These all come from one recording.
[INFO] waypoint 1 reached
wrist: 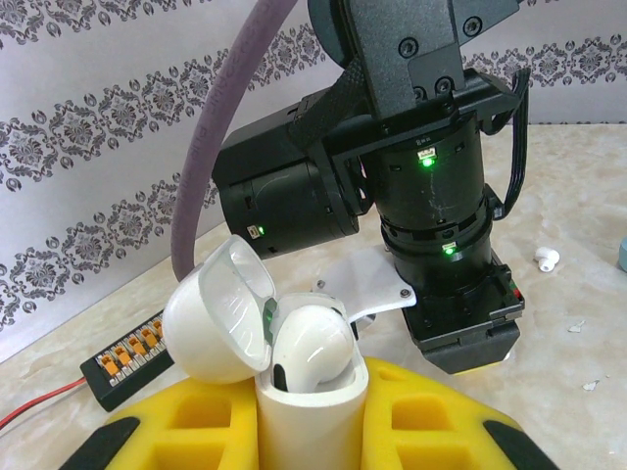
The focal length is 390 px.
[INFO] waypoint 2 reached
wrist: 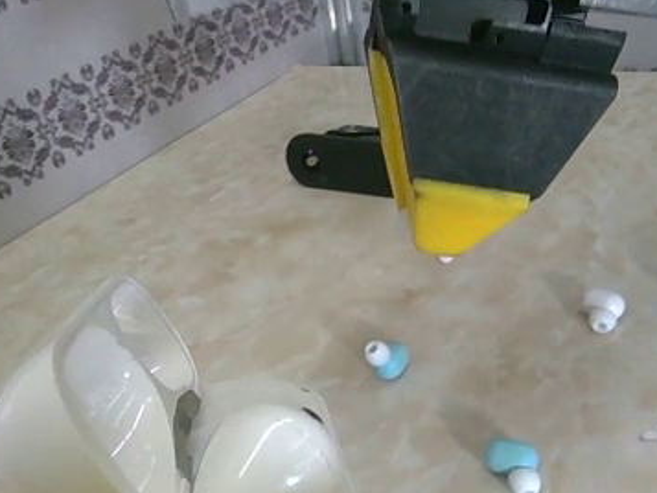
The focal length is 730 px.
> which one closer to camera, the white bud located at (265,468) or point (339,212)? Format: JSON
{"estimate": "white bud located at (265,468)"}
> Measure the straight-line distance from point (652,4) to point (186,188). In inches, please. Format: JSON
{"estimate_in": 18.8}
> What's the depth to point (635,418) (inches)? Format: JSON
{"estimate_in": 12.6}
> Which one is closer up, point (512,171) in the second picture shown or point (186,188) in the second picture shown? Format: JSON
{"estimate": "point (512,171) in the second picture shown"}
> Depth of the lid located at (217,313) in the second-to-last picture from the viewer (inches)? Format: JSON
{"estimate_in": 2.6}
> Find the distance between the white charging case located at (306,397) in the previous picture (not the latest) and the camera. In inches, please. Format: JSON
{"estimate_in": 2.6}
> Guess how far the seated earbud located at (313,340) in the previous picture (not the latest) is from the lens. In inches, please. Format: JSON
{"estimate_in": 2.9}
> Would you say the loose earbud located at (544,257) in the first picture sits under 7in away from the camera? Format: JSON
{"estimate": false}
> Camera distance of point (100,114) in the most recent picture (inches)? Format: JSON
{"estimate_in": 25.3}
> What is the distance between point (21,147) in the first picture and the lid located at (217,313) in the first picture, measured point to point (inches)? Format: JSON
{"estimate_in": 19.1}
